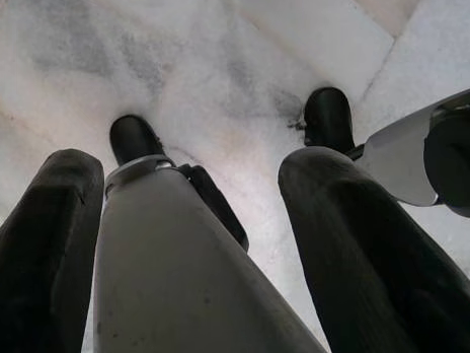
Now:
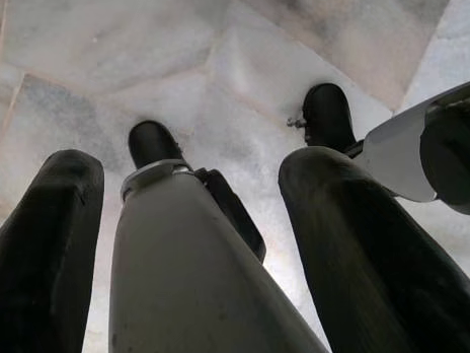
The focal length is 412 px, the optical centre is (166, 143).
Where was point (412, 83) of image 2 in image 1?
[417, 10]
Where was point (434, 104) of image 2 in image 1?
moved
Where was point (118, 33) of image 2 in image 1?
out of view
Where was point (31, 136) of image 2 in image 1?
[22, 32]
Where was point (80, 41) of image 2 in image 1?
out of view
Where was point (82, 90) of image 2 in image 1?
out of view
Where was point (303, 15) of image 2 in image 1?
out of view
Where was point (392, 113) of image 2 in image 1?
[393, 39]
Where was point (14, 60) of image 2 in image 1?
out of view
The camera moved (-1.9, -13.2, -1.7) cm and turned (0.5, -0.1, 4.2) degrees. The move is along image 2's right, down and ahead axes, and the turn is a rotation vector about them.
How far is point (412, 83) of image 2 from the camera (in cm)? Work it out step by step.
In image 1: (417, 10)
Lens distortion: small
With the camera's turn undone = (417, 10) rotated by (-0.5, 0.1, -4.2) degrees = (407, -4)
Disparity in y = -4 - 83 = -87 px
Pixels from centre = -4 - 143 = -147 px
Depth = (focal length * move down - pixels from centre * move ahead) / disparity = (412 * (-13.2) - (-147) * (-1.7)) / (-87) = (-5438.4 - 249.9) / (-87) = -5688.3 / (-87) = 65.4 cm
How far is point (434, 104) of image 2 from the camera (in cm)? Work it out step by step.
In image 1: it moved, so can't triangulate
Depth by eye: about 34.5 cm
